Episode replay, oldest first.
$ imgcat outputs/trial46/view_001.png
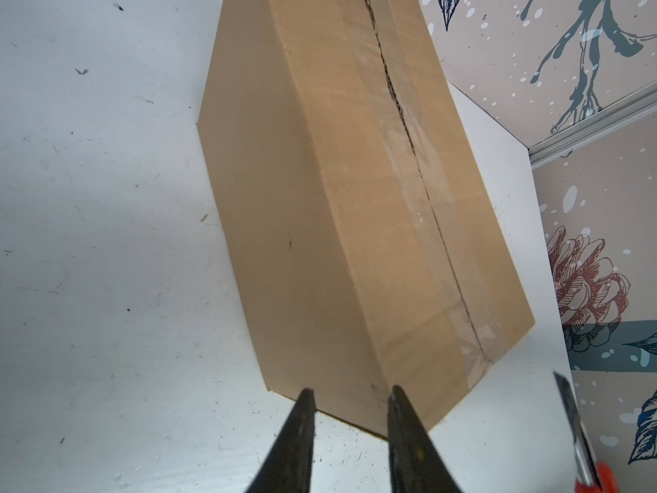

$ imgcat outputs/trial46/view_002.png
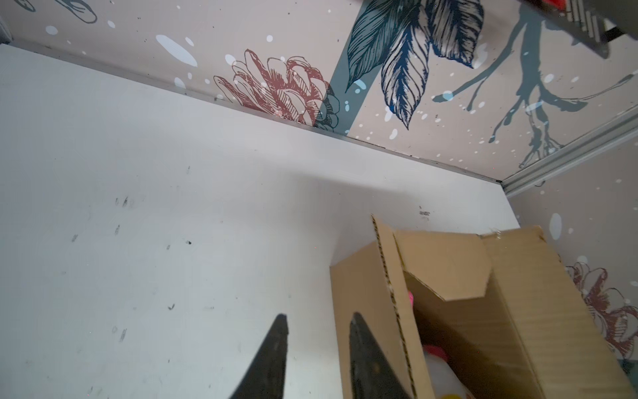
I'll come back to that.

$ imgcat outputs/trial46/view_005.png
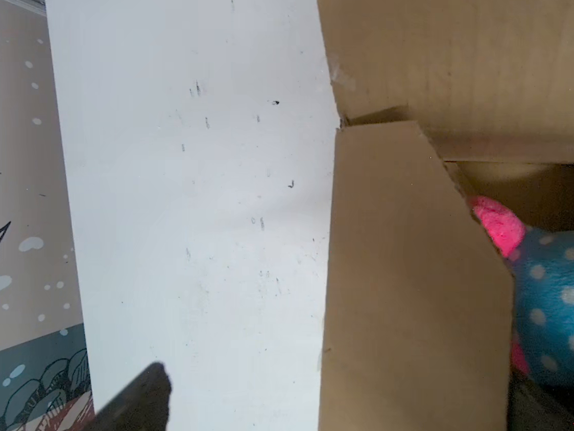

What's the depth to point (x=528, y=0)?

7.2 centimetres

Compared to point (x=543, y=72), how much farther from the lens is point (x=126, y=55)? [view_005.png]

34.3 centimetres

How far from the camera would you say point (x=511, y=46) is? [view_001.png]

51.1 centimetres

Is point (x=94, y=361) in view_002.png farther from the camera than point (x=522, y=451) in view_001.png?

no

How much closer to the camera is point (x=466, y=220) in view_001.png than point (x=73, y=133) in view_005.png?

32.1 centimetres

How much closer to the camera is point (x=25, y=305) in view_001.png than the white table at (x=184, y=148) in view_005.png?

20.2 centimetres

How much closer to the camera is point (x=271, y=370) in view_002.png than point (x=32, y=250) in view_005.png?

44.4 centimetres

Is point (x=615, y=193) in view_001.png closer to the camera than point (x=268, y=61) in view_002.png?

no

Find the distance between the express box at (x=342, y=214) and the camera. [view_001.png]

11.6 centimetres

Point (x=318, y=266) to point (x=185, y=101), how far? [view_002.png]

36.7 centimetres

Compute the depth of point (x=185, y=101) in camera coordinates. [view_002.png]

41.3 centimetres

